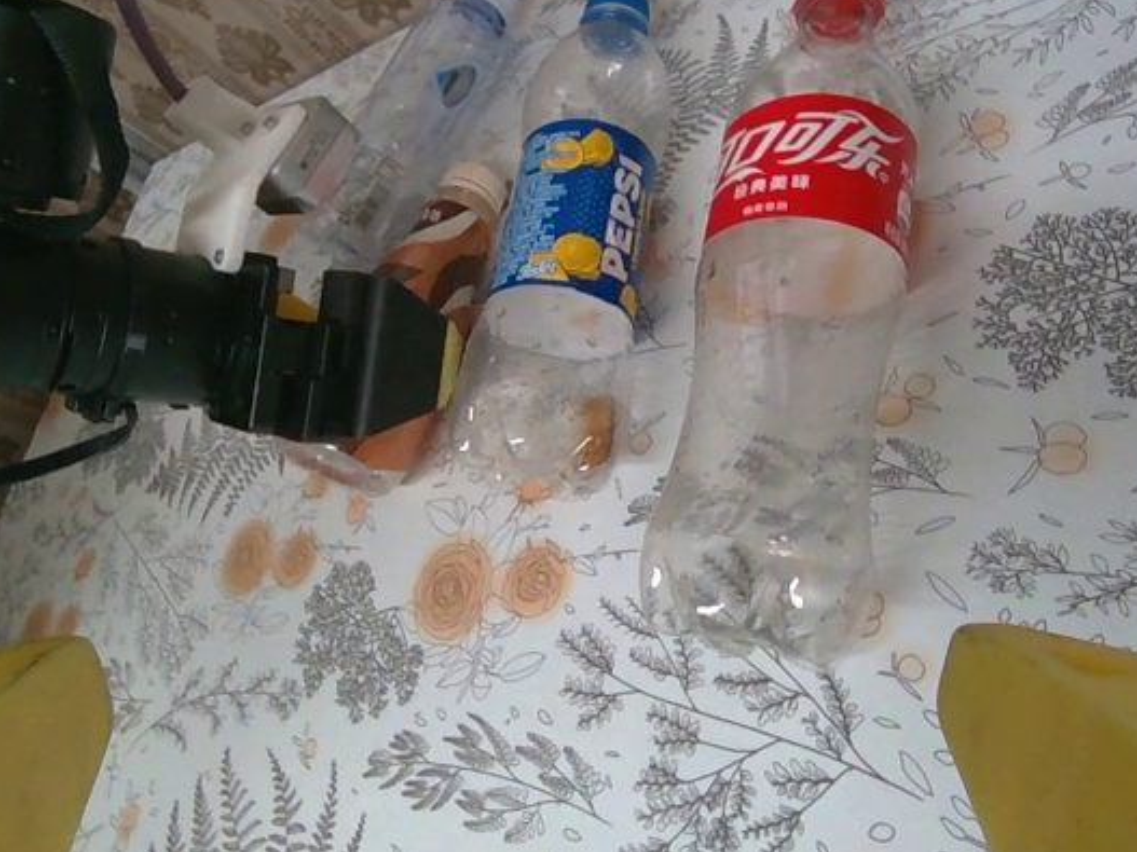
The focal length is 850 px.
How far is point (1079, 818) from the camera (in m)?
0.072
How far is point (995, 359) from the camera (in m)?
0.247
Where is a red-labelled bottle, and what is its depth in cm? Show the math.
Pixel: (758, 533)
Endpoints: (698, 289), (896, 317)
Size in the image = sqrt((896 - 698)^2 + (317 - 289)^2) = 200 px
Real size: about 5.8 cm
Distance from the camera = focal length * real size / size in the image = 850 * 5.8 / 200 = 24.6 cm
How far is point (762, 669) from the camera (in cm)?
24.9
